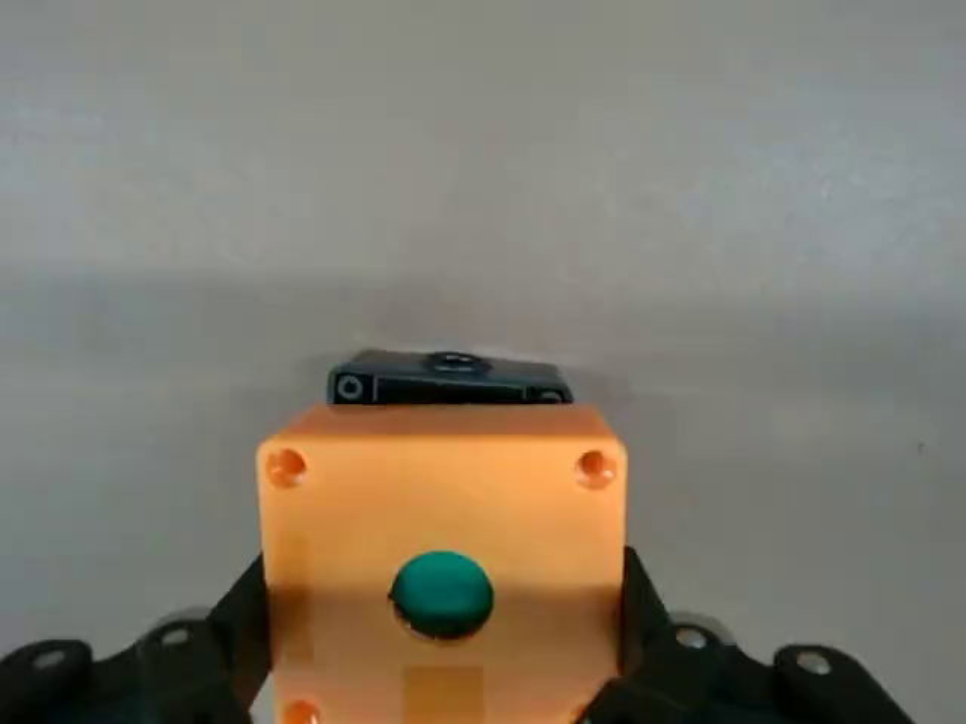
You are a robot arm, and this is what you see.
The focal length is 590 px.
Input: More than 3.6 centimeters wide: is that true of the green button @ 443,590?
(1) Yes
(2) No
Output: (2)
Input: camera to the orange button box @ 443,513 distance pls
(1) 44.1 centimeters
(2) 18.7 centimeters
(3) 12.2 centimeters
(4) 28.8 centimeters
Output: (3)
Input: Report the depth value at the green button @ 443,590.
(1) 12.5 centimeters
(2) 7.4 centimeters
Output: (1)
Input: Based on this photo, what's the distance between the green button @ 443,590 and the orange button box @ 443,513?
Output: 1.8 centimeters
